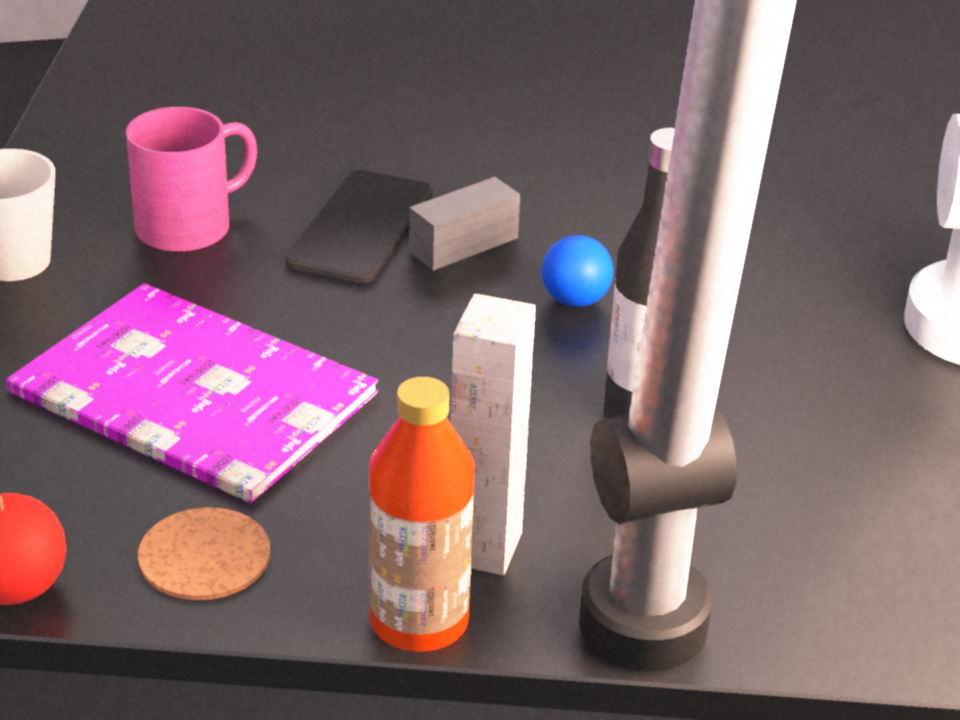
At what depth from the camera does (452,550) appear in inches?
44.14

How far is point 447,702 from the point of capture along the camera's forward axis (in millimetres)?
2396

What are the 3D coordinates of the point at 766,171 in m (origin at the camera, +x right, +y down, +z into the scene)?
(0.257, -0.169, 1.662)

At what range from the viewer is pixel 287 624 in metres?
1.178

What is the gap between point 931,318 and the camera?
1.424 m

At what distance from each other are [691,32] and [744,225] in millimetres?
114

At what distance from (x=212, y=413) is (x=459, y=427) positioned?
0.251 meters

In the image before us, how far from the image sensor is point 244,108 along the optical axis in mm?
1725

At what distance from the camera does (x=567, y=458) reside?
1.322m

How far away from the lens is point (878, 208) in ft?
5.302

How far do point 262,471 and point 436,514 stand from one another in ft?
0.734

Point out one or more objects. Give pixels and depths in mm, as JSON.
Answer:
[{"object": "book", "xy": [195, 390], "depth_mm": 1355}, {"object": "ball", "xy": [577, 271], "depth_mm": 1439}]

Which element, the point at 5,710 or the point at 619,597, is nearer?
the point at 619,597

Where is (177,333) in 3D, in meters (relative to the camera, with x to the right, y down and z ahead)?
(-0.231, -0.020, 1.412)

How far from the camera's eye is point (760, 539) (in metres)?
1.258

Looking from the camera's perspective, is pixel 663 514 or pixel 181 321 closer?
pixel 663 514

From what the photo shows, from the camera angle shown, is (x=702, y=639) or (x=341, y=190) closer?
(x=702, y=639)

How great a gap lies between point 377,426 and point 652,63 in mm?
639
